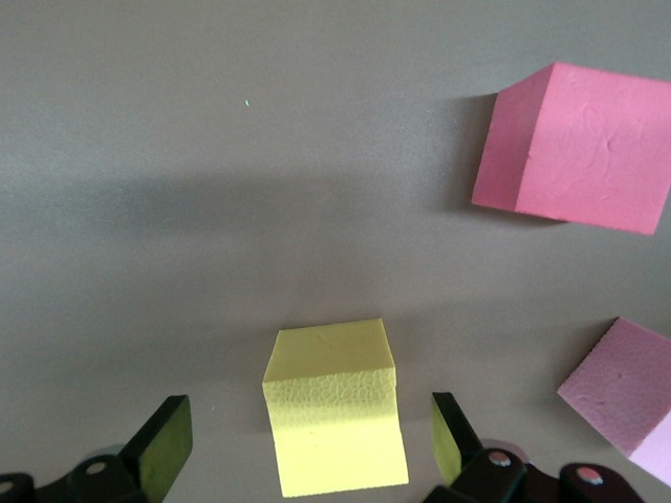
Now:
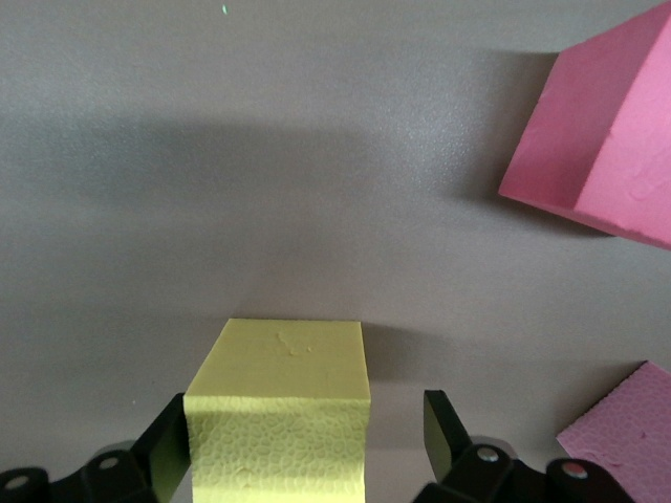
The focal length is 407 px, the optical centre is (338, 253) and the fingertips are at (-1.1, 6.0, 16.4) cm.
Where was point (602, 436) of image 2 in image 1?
[590, 383]
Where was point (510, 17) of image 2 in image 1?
[456, 73]
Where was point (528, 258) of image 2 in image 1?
[505, 248]
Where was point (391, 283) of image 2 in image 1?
[401, 284]
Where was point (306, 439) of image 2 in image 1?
[353, 403]
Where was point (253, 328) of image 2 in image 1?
[299, 334]
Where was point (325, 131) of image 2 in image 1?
[332, 177]
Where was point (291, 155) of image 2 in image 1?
[309, 198]
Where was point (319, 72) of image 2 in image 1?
[321, 136]
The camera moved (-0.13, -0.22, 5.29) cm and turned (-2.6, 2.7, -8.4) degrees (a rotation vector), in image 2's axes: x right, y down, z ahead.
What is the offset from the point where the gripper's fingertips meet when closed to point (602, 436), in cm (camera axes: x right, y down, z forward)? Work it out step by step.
Same point in image 1: (590, 383)
Lens distortion: small
Corrected for the turn = (590, 383) rotated by (2.6, -2.7, 8.4) degrees = (542, 392)
Shift in x = 542 - 602 = -60 px
Pixels from centre = 542 - 338 = 204 px
Depth = (focal length * move right - pixels from centre * move ahead) / shift = (407 * (-0.13) - 204 * 5.29) / (-60) = (-52.91 - 1079.16) / (-60) = -1132.07 / (-60) = 18.9 cm
Right of the camera: about 12.5 cm
Down from the camera: about 8.6 cm
From the fingertips = (right, down, depth) - fingertips = (12.5, 8.6, 18.9) - (-1.1, 6.0, 16.4) = (13.6, 2.6, 2.5) cm
Between the fingers? no
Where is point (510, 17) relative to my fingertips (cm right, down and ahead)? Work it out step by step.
Same point in image 1: (456, 73)
Lens distortion: small
Corrected for the turn = (456, 73) rotated by (2.6, -2.7, 8.4) degrees = (464, 71)
Shift in y = 71 - 17 = 54 px
Pixels from centre = 71 - 253 = -182 px
Depth = (focal length * move down - pixels from centre * move ahead) / shift = (407 * (-0.22) - (-182) * 5.29) / 54 = (-89.54 - (-962.78)) / 54 = 873.24 / 54 = 16.2 cm
Right of the camera = (x - centre x) * depth / focal length = (510 - 338) * 16.2 / 407 = 6.8 cm
Down from the camera = (y - centre y) * depth / focal length = (17 - 253) * 16.2 / 407 = -9.4 cm
From the fingertips = (right, down, depth) - fingertips = (6.8, -9.4, 16.2) - (-1.1, 6.0, 16.4) = (7.9, -15.4, -0.2) cm
Between the fingers? no
